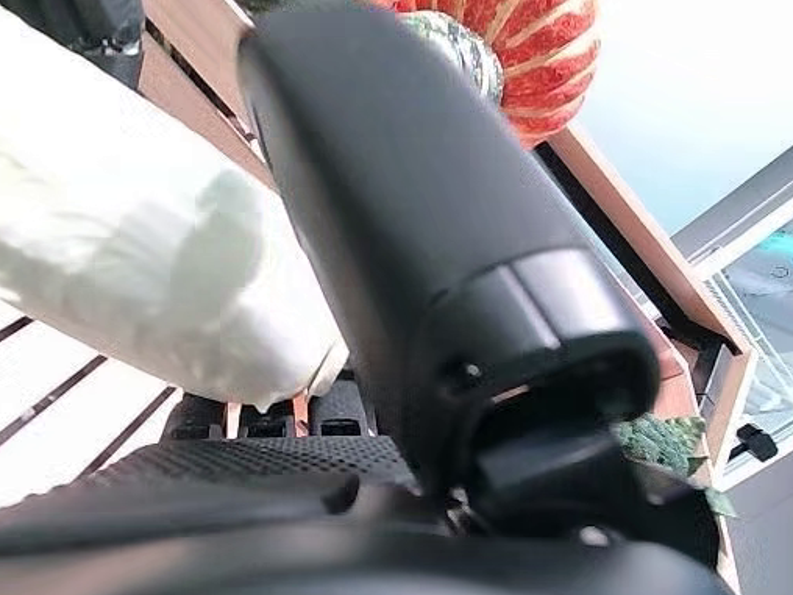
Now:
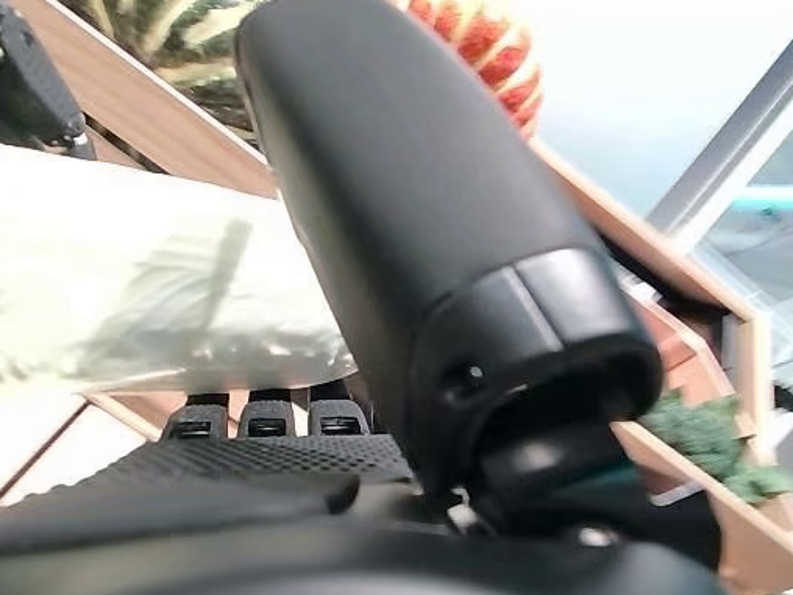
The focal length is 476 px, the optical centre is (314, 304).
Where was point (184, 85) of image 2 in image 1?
out of view
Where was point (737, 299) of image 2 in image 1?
[738, 331]
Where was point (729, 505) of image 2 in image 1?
hidden
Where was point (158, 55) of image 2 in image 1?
out of view
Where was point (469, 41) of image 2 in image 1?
out of view
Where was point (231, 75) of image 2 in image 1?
out of view
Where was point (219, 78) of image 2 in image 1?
out of view
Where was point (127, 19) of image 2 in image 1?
out of view
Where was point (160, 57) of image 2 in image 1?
out of view
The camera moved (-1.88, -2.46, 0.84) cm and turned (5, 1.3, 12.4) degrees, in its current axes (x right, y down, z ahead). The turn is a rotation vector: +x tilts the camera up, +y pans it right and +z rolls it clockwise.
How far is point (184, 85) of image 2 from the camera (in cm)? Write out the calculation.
In image 1: out of view, so can't triangulate
Depth ≈ 36.8 cm
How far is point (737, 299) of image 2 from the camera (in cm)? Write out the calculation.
In image 1: (738, 331)
Lens distortion: small
Corrected for the turn = (738, 331) rotated by (-5, -1.3, -12.4) degrees = (720, 283)
Shift in x = 720 − 737 = -17 px
Pixels from centre = 720 − 314 = 406 px
Depth = (focal length × move right − pixels from centre × move ahead) ÷ shift = (476 × (-1.88) − 406 × 0.84) ÷ (-17) = (-894.88 − 341.04) ÷ (-17) = -1235.92 ÷ (-17) = 72.7 cm
